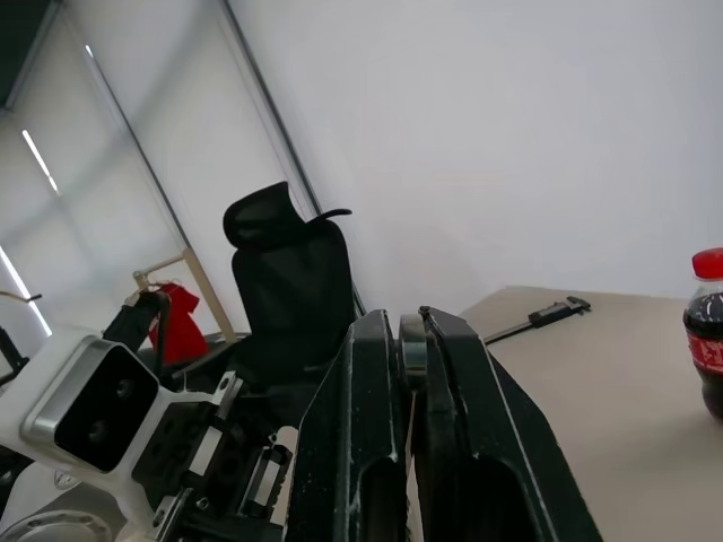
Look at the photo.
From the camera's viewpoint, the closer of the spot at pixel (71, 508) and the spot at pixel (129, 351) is the spot at pixel (129, 351).
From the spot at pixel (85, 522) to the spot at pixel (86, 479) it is 8 centimeters.
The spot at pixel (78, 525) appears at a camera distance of 23 centimeters.
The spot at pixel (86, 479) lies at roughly 17 centimeters from the camera.
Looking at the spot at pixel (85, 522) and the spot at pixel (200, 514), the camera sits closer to the spot at pixel (200, 514).
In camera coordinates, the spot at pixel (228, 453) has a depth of 20 centimeters.
